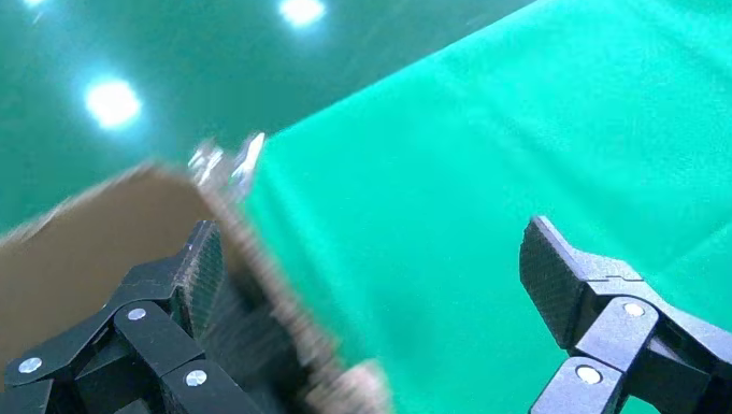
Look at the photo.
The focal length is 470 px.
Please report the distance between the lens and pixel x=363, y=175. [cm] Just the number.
46.0
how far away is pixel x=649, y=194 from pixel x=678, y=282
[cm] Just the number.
8.8
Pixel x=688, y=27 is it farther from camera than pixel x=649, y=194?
Yes
